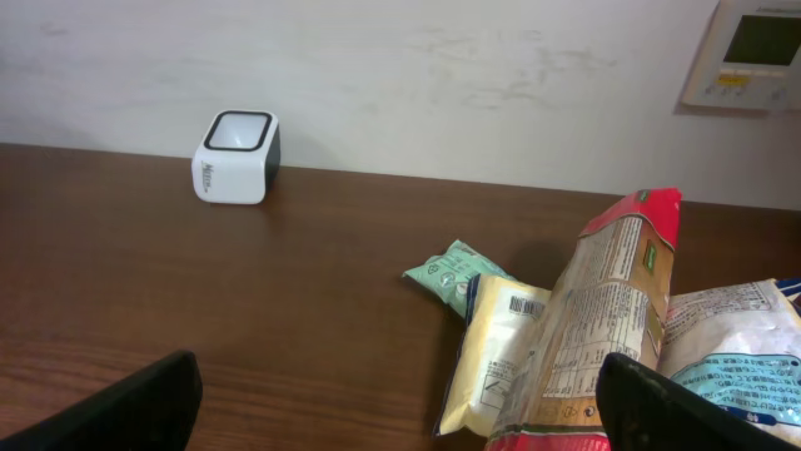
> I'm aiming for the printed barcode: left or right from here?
right
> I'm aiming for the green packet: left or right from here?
right
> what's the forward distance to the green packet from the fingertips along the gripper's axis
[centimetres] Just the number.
24.3
